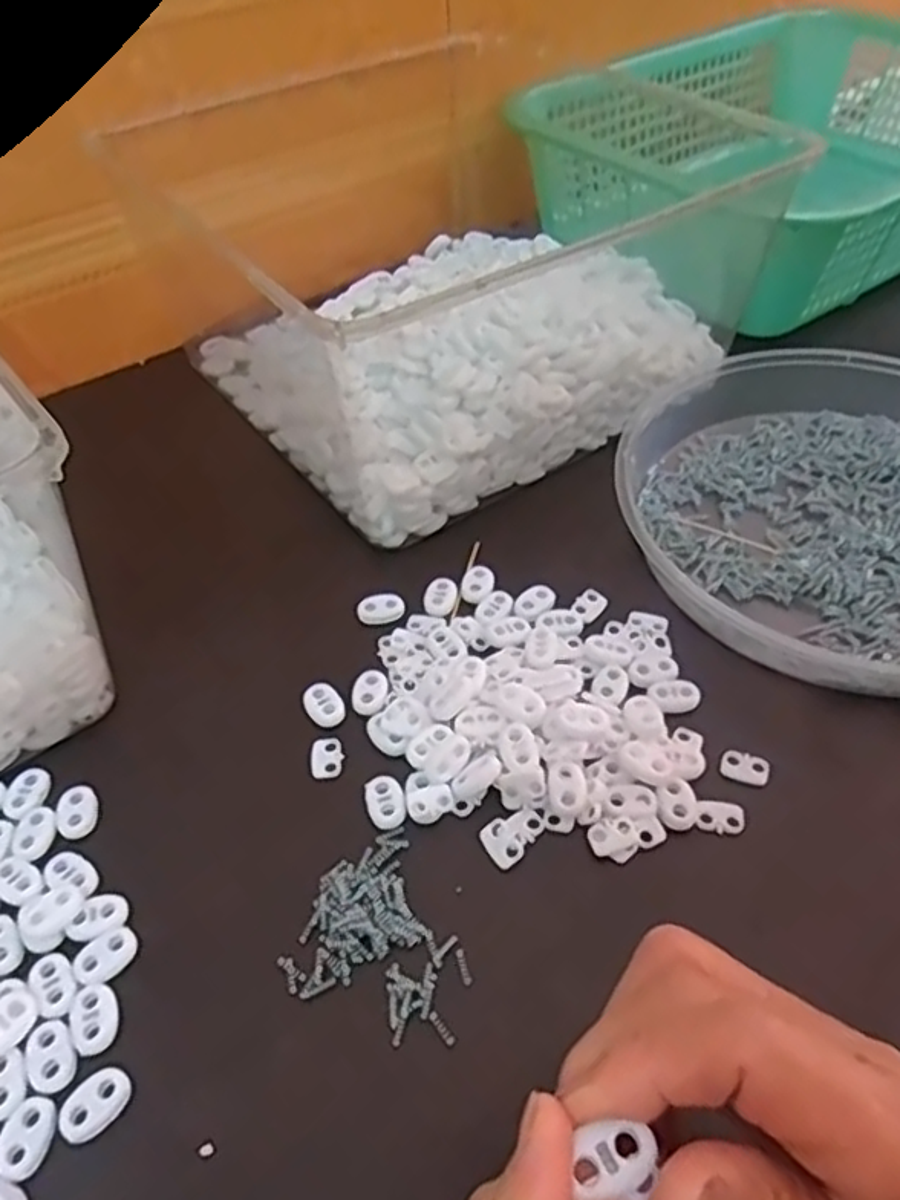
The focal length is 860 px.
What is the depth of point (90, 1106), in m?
0.274
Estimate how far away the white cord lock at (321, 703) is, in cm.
38.0
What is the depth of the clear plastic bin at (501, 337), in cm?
53.0
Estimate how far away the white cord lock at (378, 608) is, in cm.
41.6
